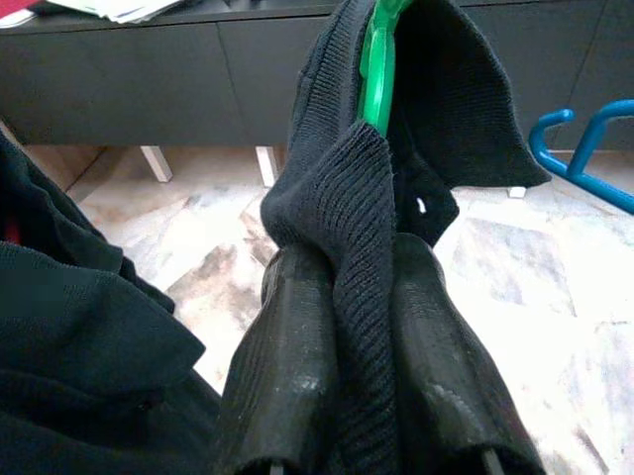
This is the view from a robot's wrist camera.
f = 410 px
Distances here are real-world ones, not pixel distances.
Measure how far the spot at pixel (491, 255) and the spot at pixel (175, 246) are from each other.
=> They're about 882 millimetres apart.
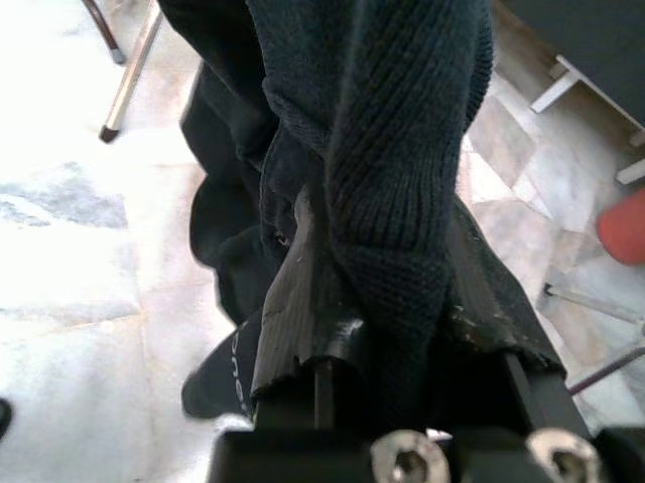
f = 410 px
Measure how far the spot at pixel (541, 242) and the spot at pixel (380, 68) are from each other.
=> They're about 1268 millimetres apart.
